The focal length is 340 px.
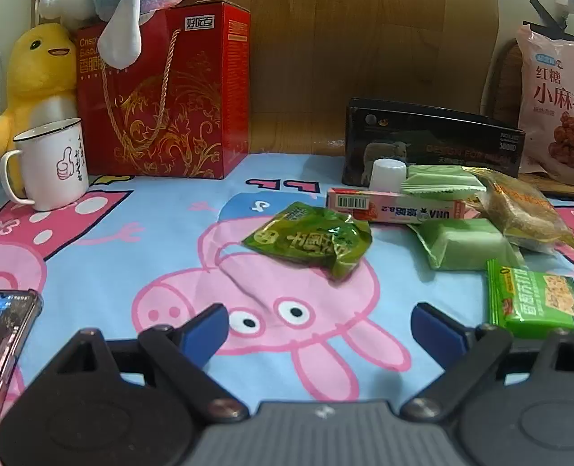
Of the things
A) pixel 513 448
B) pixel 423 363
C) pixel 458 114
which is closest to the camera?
pixel 513 448

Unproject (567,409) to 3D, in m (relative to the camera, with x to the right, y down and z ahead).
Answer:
(0.052, 0.035, 0.040)

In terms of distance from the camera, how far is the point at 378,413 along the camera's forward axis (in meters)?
0.05

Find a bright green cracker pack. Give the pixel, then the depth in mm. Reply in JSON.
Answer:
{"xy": [536, 298], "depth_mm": 158}

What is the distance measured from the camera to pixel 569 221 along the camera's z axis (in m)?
0.28

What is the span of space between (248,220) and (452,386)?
23.2cm

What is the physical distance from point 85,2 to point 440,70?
48.1cm

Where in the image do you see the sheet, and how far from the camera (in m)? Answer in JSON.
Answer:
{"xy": [172, 245], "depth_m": 0.245}

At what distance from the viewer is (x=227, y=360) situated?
0.16m

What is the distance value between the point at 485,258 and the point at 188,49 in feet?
1.10

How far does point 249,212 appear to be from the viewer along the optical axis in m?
0.29

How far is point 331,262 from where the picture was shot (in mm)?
223

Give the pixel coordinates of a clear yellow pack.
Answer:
(523, 211)

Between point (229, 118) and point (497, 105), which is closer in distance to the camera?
point (229, 118)

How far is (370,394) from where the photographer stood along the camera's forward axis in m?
0.14

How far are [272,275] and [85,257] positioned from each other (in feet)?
0.49

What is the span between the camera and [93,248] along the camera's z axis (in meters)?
0.24

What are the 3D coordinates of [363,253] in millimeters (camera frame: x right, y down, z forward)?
(50, 14, 216)

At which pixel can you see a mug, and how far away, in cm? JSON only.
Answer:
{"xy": [52, 163], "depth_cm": 28.2}

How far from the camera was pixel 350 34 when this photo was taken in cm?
38.7

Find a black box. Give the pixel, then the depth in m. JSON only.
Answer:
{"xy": [432, 145], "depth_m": 0.306}

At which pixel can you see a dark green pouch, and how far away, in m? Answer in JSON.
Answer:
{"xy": [311, 238], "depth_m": 0.233}
